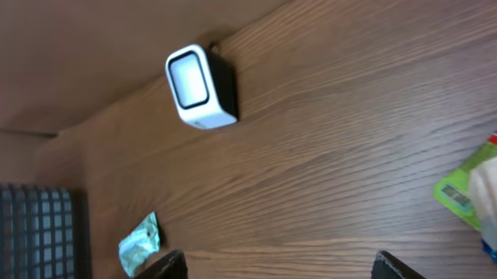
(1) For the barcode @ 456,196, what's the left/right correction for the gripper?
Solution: Approximately 19.3 cm right.
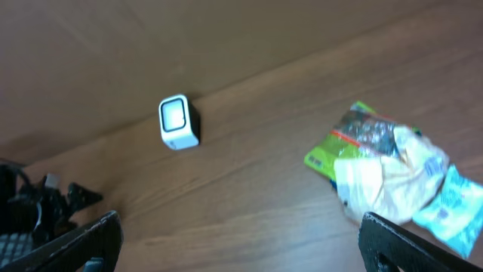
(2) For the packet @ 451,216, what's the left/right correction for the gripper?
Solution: Approximately 32.2 cm right.
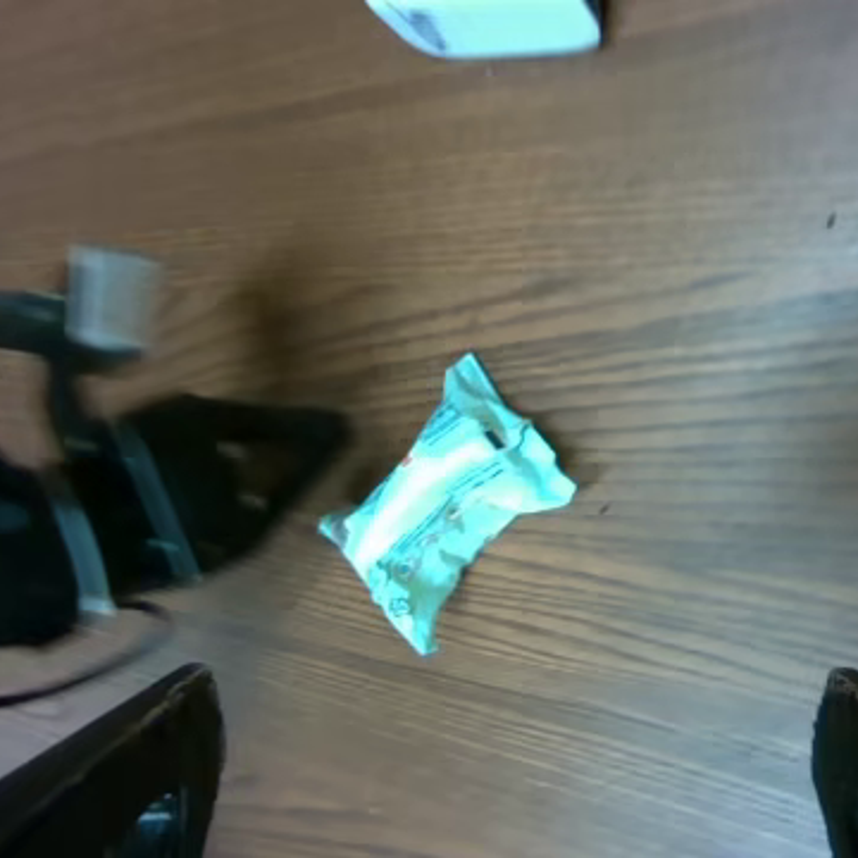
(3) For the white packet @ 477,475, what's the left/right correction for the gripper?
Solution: Approximately 1.8 cm left.
